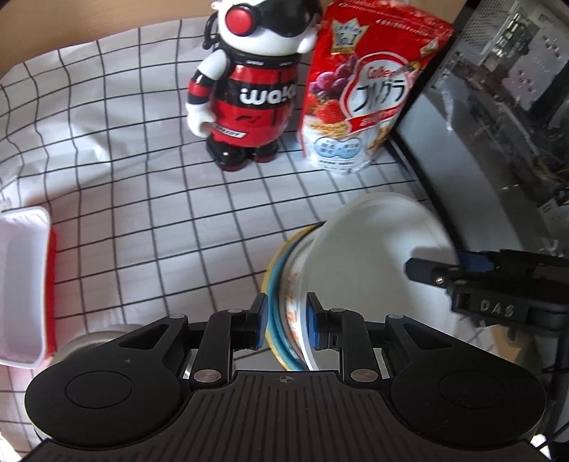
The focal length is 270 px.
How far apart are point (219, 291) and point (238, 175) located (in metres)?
0.147

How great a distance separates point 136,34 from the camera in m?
0.191

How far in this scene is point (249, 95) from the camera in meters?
0.219

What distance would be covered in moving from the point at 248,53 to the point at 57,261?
297mm

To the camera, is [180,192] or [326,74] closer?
[326,74]

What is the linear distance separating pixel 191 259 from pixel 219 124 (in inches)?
5.65

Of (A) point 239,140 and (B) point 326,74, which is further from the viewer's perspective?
(A) point 239,140

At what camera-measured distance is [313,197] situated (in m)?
0.338

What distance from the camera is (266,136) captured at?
272 mm

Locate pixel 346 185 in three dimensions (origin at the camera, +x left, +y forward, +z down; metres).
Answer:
(-0.086, 0.361, -0.069)

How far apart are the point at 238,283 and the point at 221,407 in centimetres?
22.2

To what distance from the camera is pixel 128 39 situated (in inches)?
7.62

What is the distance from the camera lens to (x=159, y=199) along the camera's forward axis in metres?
0.286

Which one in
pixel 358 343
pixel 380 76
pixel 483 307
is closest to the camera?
pixel 358 343

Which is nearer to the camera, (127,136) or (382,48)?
(382,48)

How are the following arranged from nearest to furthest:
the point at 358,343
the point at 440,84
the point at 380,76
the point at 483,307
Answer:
1. the point at 358,343
2. the point at 483,307
3. the point at 380,76
4. the point at 440,84

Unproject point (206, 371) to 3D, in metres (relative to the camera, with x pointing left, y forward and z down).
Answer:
(0.021, 0.062, 0.036)

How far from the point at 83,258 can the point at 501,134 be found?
53.2 cm

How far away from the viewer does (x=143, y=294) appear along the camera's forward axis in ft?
0.778

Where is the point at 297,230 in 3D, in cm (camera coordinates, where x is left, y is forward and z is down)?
(-1.5, 31.2, -0.5)

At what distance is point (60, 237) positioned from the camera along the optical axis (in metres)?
0.231

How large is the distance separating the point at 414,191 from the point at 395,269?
263 millimetres

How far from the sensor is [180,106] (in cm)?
29.0
